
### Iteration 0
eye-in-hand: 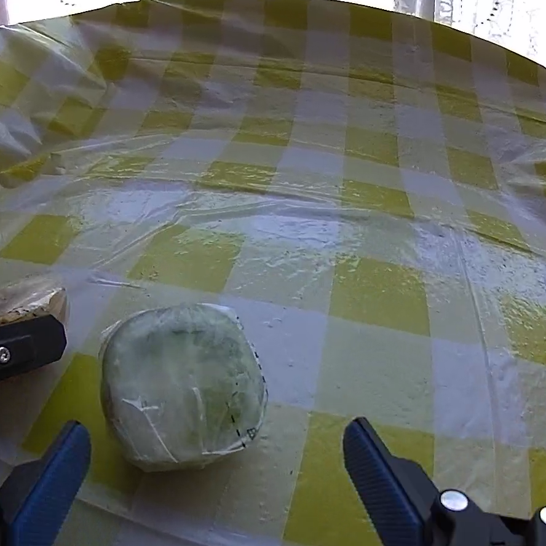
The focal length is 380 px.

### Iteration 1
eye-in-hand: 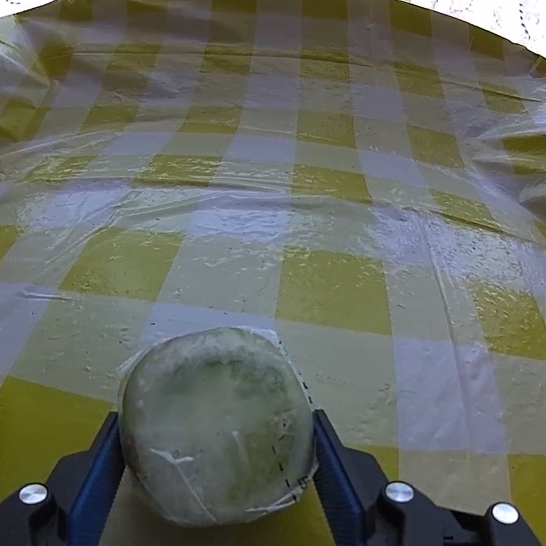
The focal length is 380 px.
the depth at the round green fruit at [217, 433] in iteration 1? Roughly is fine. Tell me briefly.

Depth: 10 cm.

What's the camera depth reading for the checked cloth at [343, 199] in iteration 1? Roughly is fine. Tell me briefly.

That's 24 cm.

